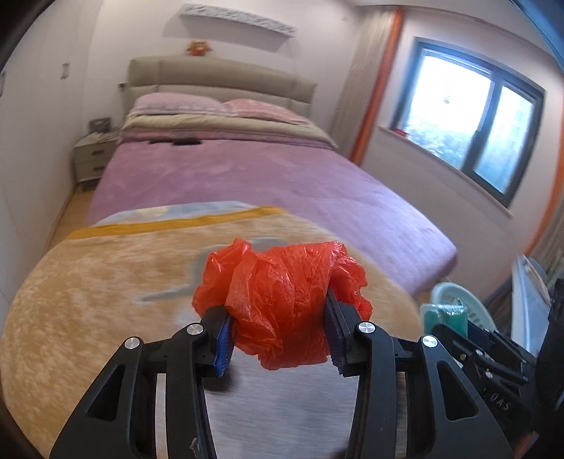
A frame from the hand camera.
what depth is pixel (410,313) at
[A] 10 inches [B] 70 inches [C] 19 inches [D] 37 inches
Answer:
[A]
Report the depth value at pixel (182,319).
[A] 14 inches [B] 4 inches [C] 27 inches [D] 7 inches
Answer:
[D]
the depth at pixel (410,154)?
[A] 69 inches [B] 31 inches
Answer:
[A]
depth check: pixel (365,363) vs pixel (210,132), which is farther
[A] pixel (210,132) [B] pixel (365,363)
Answer:
[A]
Now determine: pixel (147,130) or pixel (245,312), which is farther from the camera?
[A] pixel (147,130) [B] pixel (245,312)
Answer:
[A]
How far apart, point to point, are pixel (410,313) and pixel (147,130)?
[A] 8 inches [B] 29 inches [C] 15 inches [D] 57 inches
Answer:
[D]
